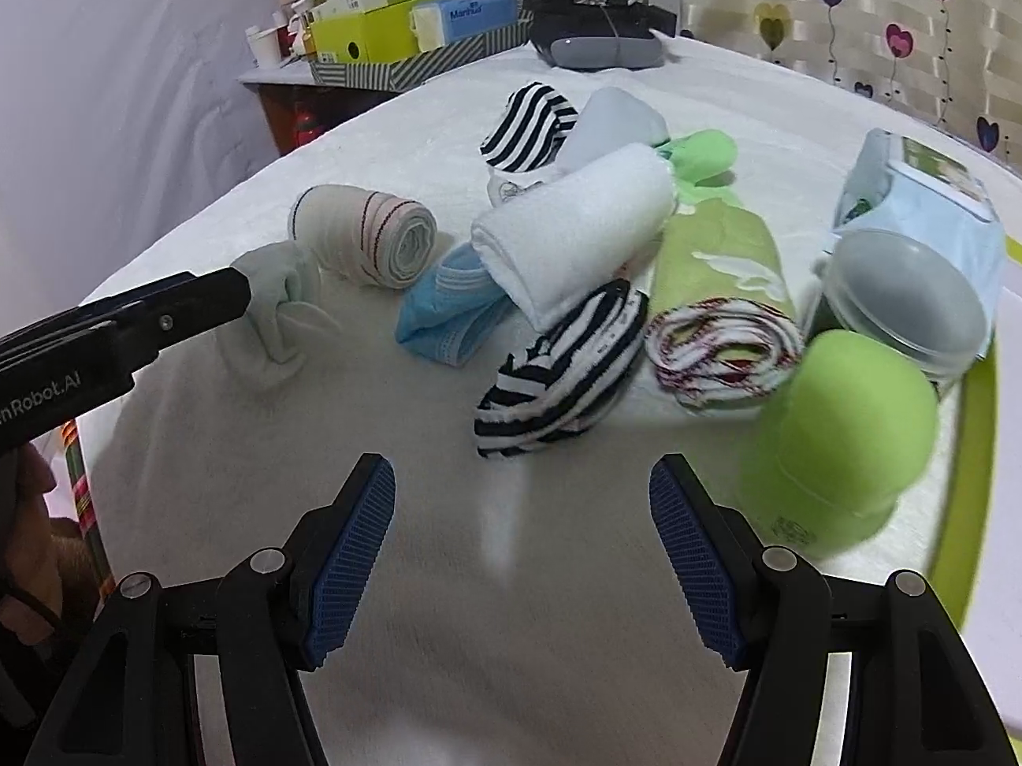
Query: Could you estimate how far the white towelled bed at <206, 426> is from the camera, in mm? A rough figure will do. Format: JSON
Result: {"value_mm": 191}
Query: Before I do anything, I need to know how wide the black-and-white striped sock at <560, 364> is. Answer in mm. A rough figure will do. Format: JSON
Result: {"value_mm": 36}
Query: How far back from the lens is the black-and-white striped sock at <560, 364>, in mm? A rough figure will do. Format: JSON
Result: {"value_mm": 160}
